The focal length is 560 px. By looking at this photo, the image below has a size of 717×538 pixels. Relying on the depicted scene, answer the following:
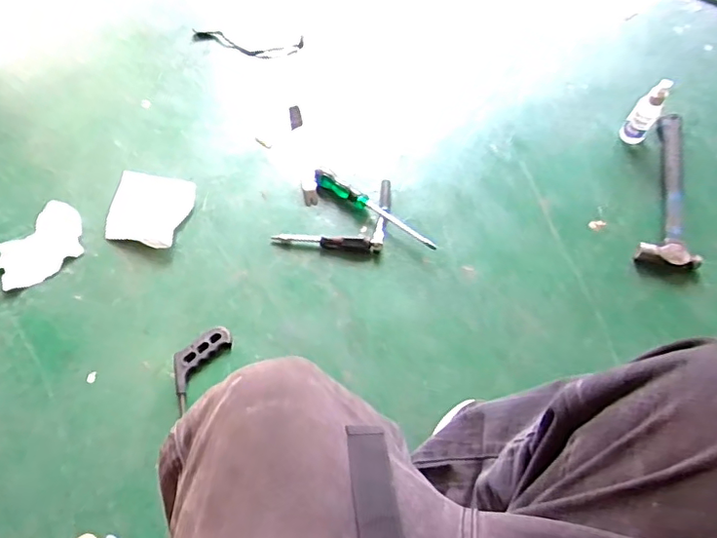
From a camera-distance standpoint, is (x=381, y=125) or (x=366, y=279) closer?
(x=366, y=279)

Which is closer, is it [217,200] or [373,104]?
[217,200]

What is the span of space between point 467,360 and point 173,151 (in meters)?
0.665

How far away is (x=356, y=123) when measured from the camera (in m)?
1.113

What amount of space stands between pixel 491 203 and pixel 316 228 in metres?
0.321

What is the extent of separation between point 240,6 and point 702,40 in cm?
98.2

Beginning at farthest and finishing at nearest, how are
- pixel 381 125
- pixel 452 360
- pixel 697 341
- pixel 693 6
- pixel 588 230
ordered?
pixel 693 6, pixel 381 125, pixel 588 230, pixel 452 360, pixel 697 341

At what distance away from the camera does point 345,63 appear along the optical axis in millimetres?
1178

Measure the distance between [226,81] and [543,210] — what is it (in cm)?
66.9

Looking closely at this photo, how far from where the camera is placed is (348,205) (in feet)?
3.370

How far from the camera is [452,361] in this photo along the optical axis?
2.911 feet

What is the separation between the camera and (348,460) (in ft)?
1.494

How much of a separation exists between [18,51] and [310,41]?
2.052 ft

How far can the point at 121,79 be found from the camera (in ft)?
3.682

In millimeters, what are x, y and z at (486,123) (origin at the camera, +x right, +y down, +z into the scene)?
(254, -291, 1146)

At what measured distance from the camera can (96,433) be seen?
2.700 feet

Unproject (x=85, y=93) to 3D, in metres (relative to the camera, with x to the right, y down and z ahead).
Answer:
(-0.557, -0.359, 1.102)

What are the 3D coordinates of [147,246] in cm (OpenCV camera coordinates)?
(-37.2, -4.0, 96.3)

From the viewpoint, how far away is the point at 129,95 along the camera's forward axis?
1111mm

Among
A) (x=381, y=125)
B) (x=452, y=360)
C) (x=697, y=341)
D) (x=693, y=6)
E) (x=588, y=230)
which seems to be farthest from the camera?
(x=693, y=6)

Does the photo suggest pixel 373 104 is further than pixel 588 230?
Yes

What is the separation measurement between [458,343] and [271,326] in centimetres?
30.4

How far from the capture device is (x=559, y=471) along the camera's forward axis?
1.502 feet
